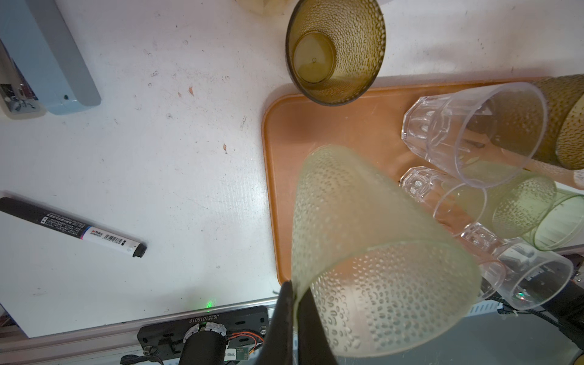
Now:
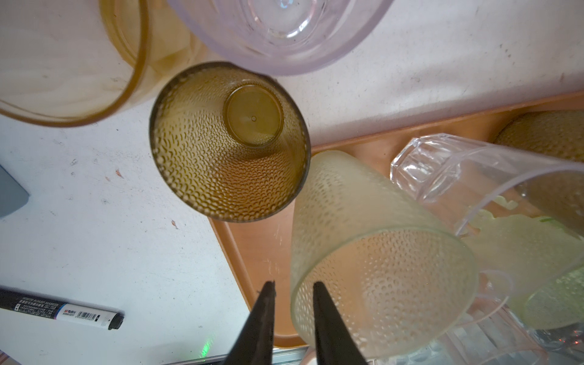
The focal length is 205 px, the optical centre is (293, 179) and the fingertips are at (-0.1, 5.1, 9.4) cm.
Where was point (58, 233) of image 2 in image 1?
[113, 144]
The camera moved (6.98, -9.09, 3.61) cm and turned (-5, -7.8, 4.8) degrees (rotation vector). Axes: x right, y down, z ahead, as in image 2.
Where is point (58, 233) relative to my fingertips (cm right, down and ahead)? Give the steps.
In image 1: (113, 144)
Lens distortion: small
Corrected for the turn = (113, 144) rotated by (5, 7.8, -4.8) degrees = (153, 143)
Parallax in x = 153 - 58 = 95 px
Pixels from centre = 153 - 293 = -140 px
Depth = (focal length * move right - pixels from centre * move ahead) / parallax = (205 * 6.98 - (-140) * 3.61) / 95 = (1430.9 - (-505.4)) / 95 = 1936.3 / 95 = 20.4 cm
Right of the camera ~ -23.5 cm
Down from the camera ~ 5.1 cm
From the fingertips = (right, down, depth) - fingertips = (-23.5, 5.1, 20.4) - (-0.1, 5.1, 9.4) = (-23.4, 0.0, 11.0) cm
Is that point where the fingertips would close? no
